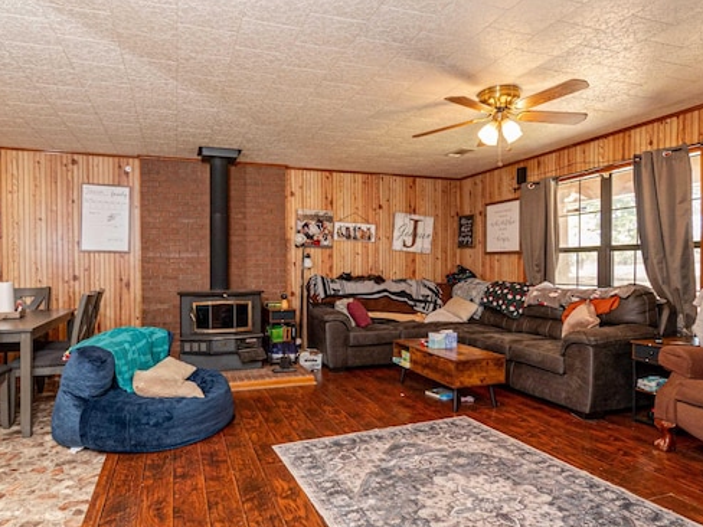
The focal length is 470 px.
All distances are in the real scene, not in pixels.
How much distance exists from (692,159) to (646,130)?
0.47 metres

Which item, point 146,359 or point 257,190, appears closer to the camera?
point 146,359

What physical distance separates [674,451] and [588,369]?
28.6 inches

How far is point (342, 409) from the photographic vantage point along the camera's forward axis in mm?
3807

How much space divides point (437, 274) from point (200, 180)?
368 centimetres

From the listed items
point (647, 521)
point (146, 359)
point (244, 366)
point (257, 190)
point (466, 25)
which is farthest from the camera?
point (257, 190)

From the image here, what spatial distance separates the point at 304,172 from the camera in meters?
6.29

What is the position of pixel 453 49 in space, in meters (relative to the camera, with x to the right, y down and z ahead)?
(0.61, -1.31, 2.92)

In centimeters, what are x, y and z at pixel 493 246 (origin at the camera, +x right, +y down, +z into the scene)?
(190, -22, 646)

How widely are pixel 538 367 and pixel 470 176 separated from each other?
361 cm

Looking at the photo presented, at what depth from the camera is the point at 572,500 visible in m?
2.39

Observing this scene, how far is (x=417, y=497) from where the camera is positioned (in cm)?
237

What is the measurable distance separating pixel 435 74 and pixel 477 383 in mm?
2364

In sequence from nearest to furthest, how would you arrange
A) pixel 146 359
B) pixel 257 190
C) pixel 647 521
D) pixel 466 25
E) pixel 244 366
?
pixel 647 521 → pixel 466 25 → pixel 146 359 → pixel 244 366 → pixel 257 190

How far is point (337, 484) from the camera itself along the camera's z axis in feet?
8.14

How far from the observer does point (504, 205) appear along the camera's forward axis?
6281 mm

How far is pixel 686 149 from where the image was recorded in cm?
411

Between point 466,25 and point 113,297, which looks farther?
point 113,297

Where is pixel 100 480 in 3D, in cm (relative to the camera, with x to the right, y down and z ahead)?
(-139, 120, 246)

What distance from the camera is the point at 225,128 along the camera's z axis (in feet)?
14.7

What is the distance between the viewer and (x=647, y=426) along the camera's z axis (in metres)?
3.57

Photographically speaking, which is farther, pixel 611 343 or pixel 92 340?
pixel 611 343

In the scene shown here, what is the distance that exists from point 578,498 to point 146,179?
5.23 meters
